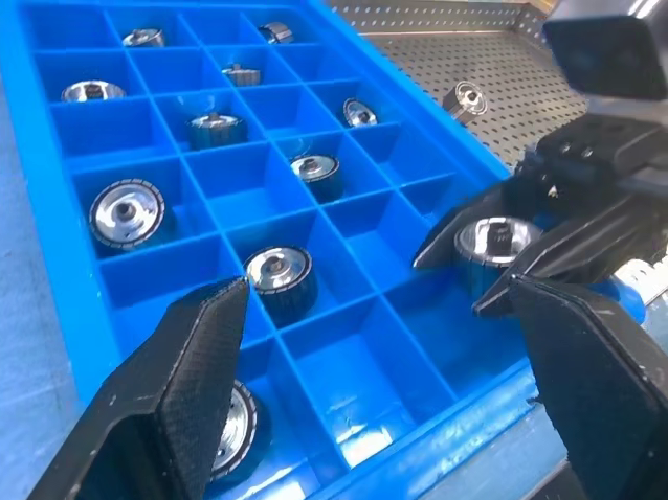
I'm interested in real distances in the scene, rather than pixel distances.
1. Based on this photo, what's the distance between the spot at (493, 78) and the spot at (282, 250)?
About 430 mm apart.
2. What's the distance between the spot at (301, 433) and the spot at (534, 459)?
That's roughly 114 mm.
3. Which one's further back, the spot at (301, 433) or the spot at (573, 128)?
The spot at (573, 128) is the farther one.
4. Range to the spot at (330, 393)?
Close to 183 mm.
5. Depth of the spot at (493, 78) minus depth of the spot at (534, 459)?
My estimate is 316 mm.
6. Distance from camera to the spot at (282, 250): does it exceed 410 mm?
No
